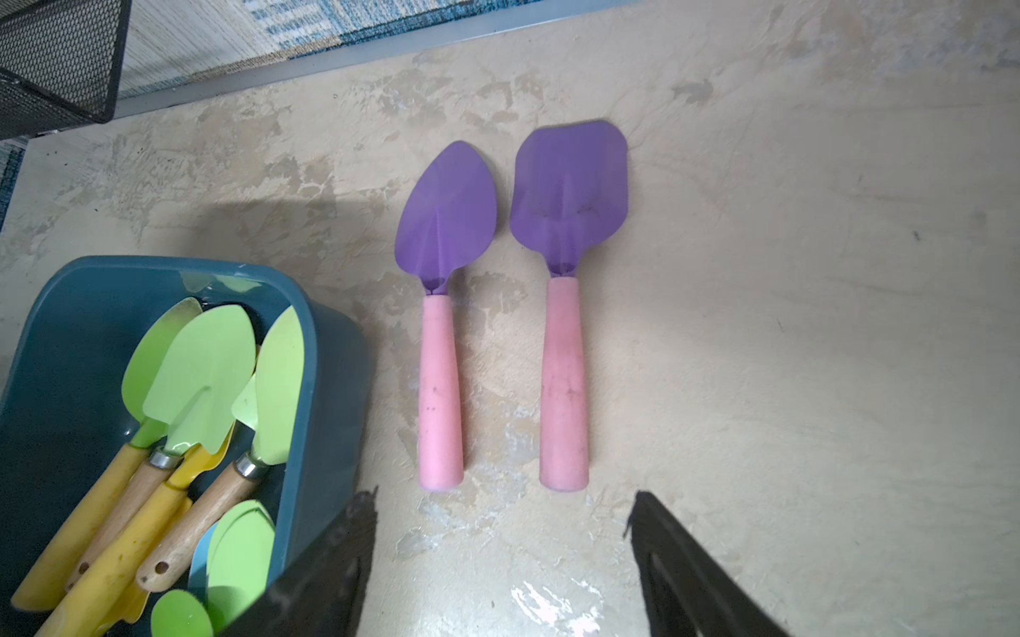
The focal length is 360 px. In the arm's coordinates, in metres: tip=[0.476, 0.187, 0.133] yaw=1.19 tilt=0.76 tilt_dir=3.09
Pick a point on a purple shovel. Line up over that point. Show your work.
Purple shovel: at (448, 222)
Where the gripper would land: (556, 471)
Gap right in the image ≈ -0.063 m
Gap up in the image ≈ 0.131 m
Image right, in the arm's axes = (cos(yaw), sin(yaw)) = (cos(1.19), sin(1.19)) = (0.372, 0.928)
Image up, in the arm's axes = (-sin(yaw), cos(yaw)) = (-0.928, 0.372)
Move = gap right × image right + gap up × image up = -0.063 × (0.372, 0.928) + 0.131 × (-0.928, 0.372) = (-0.145, -0.010) m
New position = tip + move = (0.476, 0.187) + (-0.145, -0.010) = (0.331, 0.177) m
Distance to move = √((-0.145)² + (-0.010)²) = 0.145 m
Already lined up (within 0.02 m)? 0.145 ≥ 0.02, so no
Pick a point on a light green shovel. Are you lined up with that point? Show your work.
Light green shovel: at (281, 354)
Where the gripper would land: (556, 471)
Gap right in the image ≈ -0.178 m
Gap up in the image ≈ 0.058 m
Image right, in the arm's axes = (cos(yaw), sin(yaw)) = (cos(1.19), sin(1.19)) = (0.372, 0.928)
Image up, in the arm's axes = (-sin(yaw), cos(yaw)) = (-0.928, 0.372)
Move = gap right × image right + gap up × image up = -0.178 × (0.372, 0.928) + 0.058 × (-0.928, 0.372) = (-0.120, -0.144) m
New position = tip + move = (0.476, 0.187) + (-0.120, -0.144) = (0.356, 0.043) m
Distance to move = √((-0.120)² + (-0.144)²) = 0.187 m
Lined up (within 0.02 m)? 0.187 ≥ 0.02, so no
